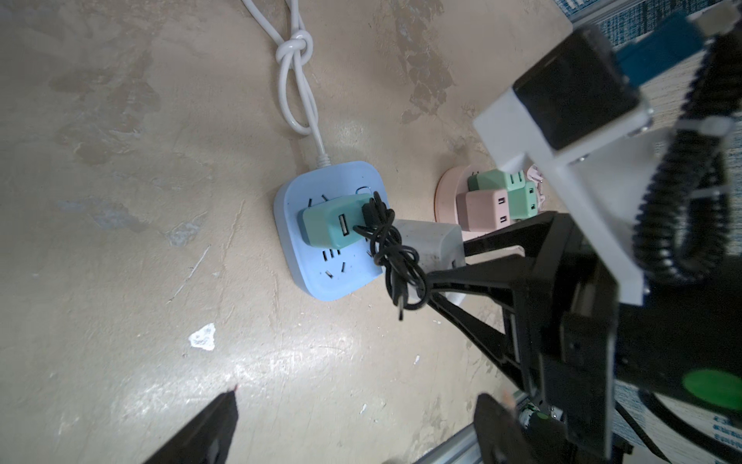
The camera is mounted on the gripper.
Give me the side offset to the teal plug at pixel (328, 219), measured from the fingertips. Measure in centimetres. 2 left
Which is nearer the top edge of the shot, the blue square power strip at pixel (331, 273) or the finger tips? the blue square power strip at pixel (331, 273)
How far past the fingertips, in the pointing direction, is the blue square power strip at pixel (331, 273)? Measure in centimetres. 11
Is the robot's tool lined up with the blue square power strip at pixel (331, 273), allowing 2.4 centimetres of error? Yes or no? no
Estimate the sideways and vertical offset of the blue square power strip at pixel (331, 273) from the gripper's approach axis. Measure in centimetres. 2 left, then 4 down
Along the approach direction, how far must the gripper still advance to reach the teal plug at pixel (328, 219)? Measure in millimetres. 93
